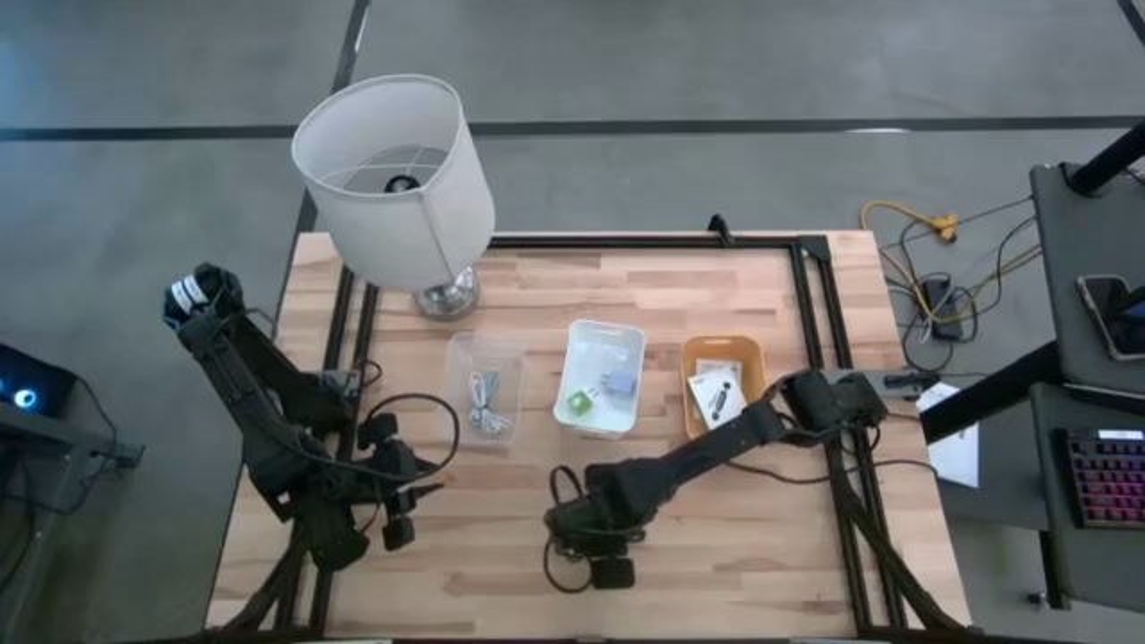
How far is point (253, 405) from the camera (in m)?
0.66
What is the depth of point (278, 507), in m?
0.67
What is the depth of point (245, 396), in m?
0.66
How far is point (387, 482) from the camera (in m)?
0.73
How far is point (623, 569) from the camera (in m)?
0.82
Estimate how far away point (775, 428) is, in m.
0.66
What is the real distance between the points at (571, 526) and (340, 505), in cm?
28.4
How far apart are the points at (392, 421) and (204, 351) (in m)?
0.25
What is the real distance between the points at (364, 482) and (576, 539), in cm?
28.6
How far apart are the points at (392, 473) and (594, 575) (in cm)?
32.5
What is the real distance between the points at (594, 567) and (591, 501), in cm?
13.3
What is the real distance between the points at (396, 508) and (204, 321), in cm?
33.4
